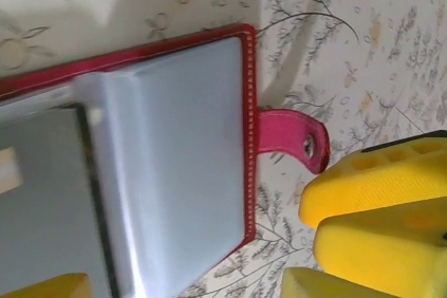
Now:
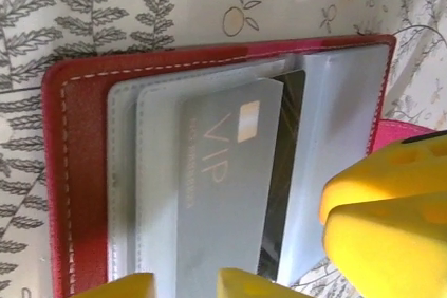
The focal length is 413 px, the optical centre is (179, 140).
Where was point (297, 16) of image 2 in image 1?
[109, 32]
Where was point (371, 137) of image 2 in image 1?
[250, 138]
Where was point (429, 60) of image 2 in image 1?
[329, 46]
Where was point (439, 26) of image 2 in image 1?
[332, 10]
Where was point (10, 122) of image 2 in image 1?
out of view
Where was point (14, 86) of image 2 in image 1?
out of view
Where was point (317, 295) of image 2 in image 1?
out of view
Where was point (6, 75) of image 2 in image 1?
out of view
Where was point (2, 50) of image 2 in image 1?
out of view
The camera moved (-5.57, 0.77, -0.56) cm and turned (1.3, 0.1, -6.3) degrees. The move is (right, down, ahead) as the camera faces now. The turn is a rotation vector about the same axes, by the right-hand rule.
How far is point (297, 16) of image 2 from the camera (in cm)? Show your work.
Same point in image 1: (109, 32)
Lens distortion: small
With the camera's turn undone = (109, 32) rotated by (-1.3, -0.1, 6.3) degrees = (120, 35)
Parallax in x = 120 - 297 = -177 px
Pixels from centre = 120 - 179 = -59 px
Depth = (focal length * move right - pixels from centre * move ahead) / parallax = (413 * (-5.57) - (-59) * (-0.56)) / (-177) = (-2300.41 - 33.04) / (-177) = -2333.45 / (-177) = 13.2 cm
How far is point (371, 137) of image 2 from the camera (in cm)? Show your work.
Same point in image 1: (250, 138)
Lens distortion: small
With the camera's turn undone = (250, 138) rotated by (-1.3, -0.1, 6.3) degrees = (249, 155)
Parallax in x = 249 - 371 = -122 px
Pixels from centre = 249 - 179 = 70 px
Depth = (focal length * move right - pixels from centre * move ahead) / parallax = (413 * (-5.57) - 70 * (-0.56)) / (-122) = (-2300.41 - (-39.2)) / (-122) = -2261.21 / (-122) = 18.5 cm
